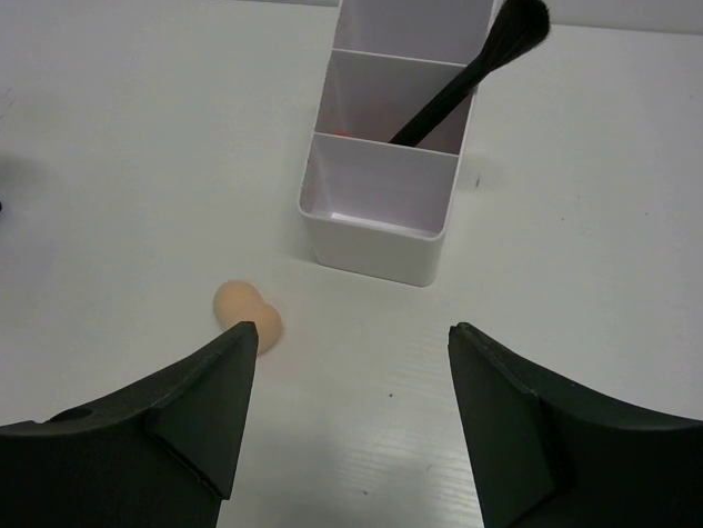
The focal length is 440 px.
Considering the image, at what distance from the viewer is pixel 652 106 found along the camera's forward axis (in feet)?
1.257

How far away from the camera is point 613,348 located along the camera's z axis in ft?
0.943

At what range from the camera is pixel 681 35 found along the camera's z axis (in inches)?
16.55

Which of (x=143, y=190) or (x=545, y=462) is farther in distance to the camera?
(x=143, y=190)

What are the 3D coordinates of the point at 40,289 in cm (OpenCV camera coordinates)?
(-24.5, 2.0, 34.5)

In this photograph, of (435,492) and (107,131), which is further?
(107,131)

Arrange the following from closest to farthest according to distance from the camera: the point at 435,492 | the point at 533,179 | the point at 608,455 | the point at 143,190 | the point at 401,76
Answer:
1. the point at 608,455
2. the point at 435,492
3. the point at 401,76
4. the point at 533,179
5. the point at 143,190

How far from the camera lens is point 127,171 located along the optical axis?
1.297ft

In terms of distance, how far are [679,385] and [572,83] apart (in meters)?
0.278

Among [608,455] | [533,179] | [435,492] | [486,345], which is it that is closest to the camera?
[608,455]

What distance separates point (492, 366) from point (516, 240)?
25.0cm

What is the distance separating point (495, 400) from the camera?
0.102m

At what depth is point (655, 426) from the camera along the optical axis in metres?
0.060

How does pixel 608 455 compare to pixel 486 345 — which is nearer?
pixel 608 455

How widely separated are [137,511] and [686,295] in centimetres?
35.7

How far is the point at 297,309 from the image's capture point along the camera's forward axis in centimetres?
31.9

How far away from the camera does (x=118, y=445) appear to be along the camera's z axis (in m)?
0.064

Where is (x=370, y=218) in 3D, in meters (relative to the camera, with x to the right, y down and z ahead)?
(0.015, -0.035, 0.341)

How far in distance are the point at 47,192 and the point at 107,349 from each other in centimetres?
17.4

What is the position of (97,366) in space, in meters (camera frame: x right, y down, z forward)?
(-0.181, 0.073, 0.311)

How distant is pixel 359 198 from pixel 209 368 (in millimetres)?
233

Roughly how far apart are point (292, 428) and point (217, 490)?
180 millimetres

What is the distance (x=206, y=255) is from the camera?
0.348 m
